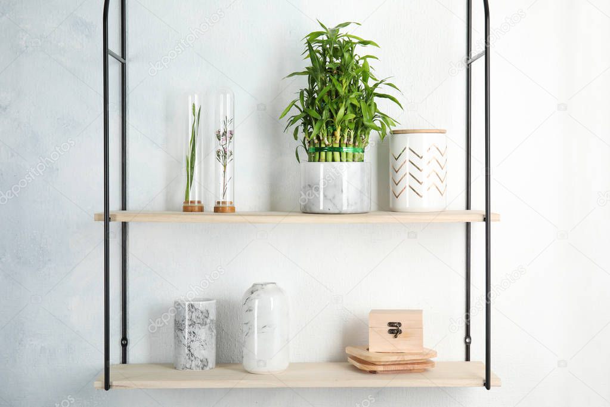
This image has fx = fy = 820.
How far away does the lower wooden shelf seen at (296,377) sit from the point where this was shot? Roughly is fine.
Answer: Approx. 1.4 m
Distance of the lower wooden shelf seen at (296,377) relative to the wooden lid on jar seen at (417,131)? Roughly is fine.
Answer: Approx. 0.5 m
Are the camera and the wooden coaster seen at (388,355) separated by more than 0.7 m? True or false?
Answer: True
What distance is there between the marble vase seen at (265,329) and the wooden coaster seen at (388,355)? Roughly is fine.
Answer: Approx. 0.2 m
